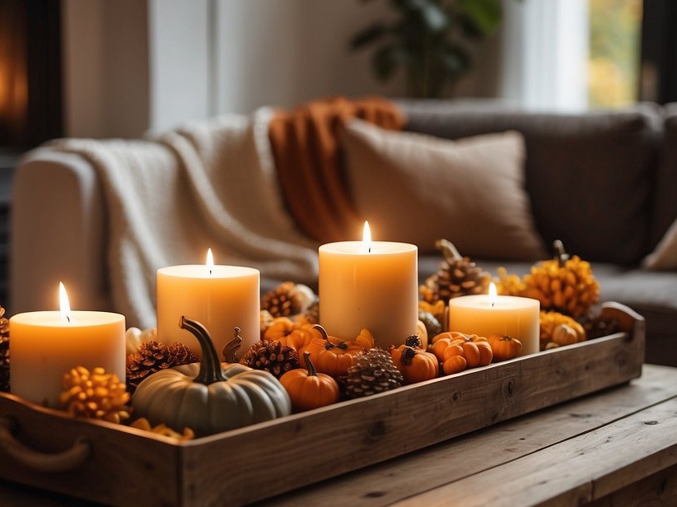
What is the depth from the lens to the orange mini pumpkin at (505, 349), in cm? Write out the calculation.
Edge pixels: (490, 347), (522, 347)
Real span across the line of sight ≈ 3.9 cm
Span in pixels = 522 - 490 = 32 px
Focal length ≈ 1100 px
Depth = focal length × real span / span in pixels = 1100 × 3.9 / 32 = 134.1 cm
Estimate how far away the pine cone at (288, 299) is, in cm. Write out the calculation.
Edge pixels: (260, 299), (316, 299)
Real span across the line of sight ≈ 7.9 cm
Span in pixels = 316 - 260 = 56 px
Depth = focal length × real span / span in pixels = 1100 × 7.9 / 56 = 155.2 cm
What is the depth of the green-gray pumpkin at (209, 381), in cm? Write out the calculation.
Edge pixels: (180, 326), (288, 395)
Real span across the line of sight ≈ 12.3 cm
Span in pixels = √((288 - 180)² + (395 - 326)²) = 128 px
Depth = focal length × real span / span in pixels = 1100 × 12.3 / 128 = 105.7 cm
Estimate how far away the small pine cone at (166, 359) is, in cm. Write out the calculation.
Edge pixels: (126, 385), (195, 353)
Real span across the line of sight ≈ 8.3 cm
Span in pixels = √((195 - 126)² + (385 - 353)²) = 76 px
Depth = focal length × real span / span in pixels = 1100 × 8.3 / 76 = 120.1 cm
